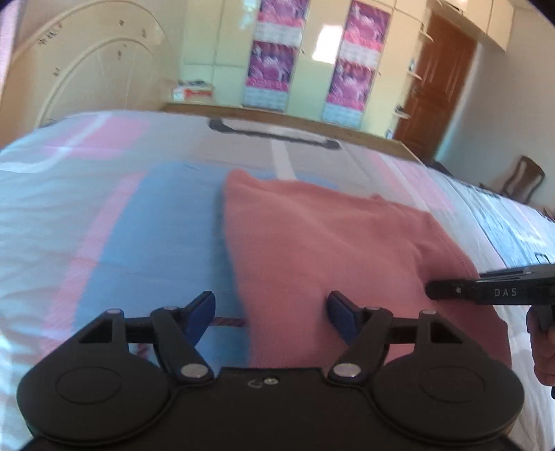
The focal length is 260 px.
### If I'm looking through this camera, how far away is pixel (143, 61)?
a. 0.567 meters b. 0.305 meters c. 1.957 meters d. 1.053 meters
d

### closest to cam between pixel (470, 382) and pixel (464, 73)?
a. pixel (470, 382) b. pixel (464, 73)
a

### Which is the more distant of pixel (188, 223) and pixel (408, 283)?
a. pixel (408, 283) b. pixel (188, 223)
b

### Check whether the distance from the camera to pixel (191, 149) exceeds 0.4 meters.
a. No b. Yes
a

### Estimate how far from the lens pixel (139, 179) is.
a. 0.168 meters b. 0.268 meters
b

